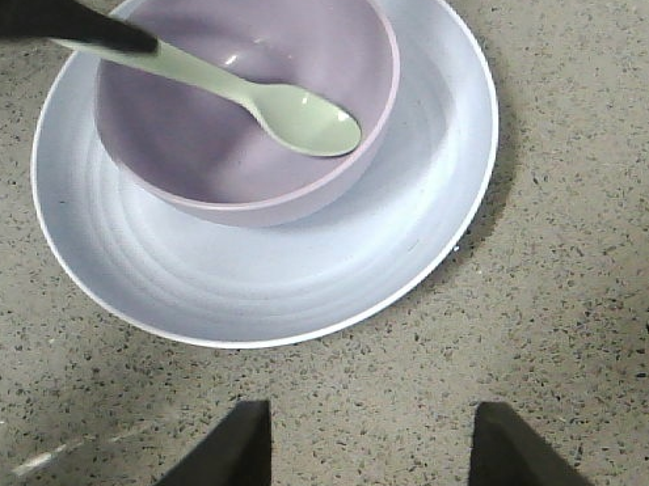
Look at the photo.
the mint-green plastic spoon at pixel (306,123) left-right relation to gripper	left
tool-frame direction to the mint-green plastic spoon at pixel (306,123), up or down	up
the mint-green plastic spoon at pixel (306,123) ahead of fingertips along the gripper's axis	23.2 cm
